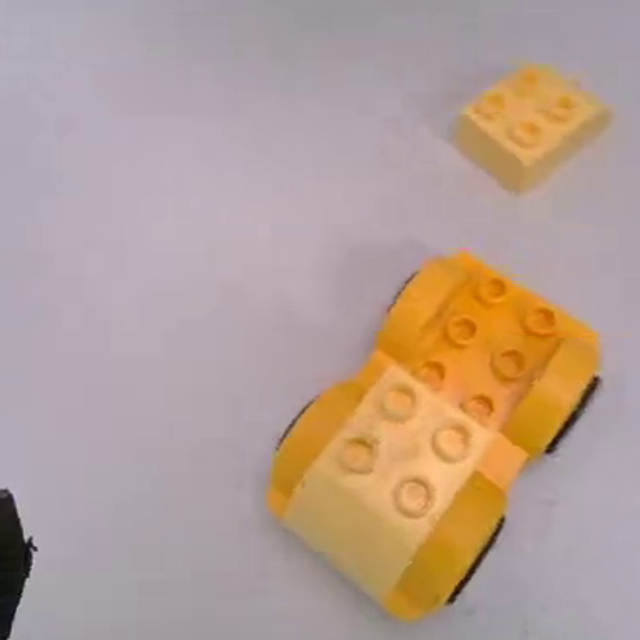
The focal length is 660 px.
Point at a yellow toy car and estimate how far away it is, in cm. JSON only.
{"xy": [398, 443], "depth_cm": 15.9}
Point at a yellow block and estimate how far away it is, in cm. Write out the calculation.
Position in the image: (532, 129)
Endpoints: (478, 162), (576, 82)
Span in pixels = sqrt((576 - 478)^2 + (162 - 82)^2) = 127 px
True span: about 4.4 cm
Distance from the camera = focal length * true span / span in pixels = 660 * 4.4 / 127 = 22.9 cm
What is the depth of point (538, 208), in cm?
23.0
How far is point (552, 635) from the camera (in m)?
0.172
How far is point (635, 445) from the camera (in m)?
0.192
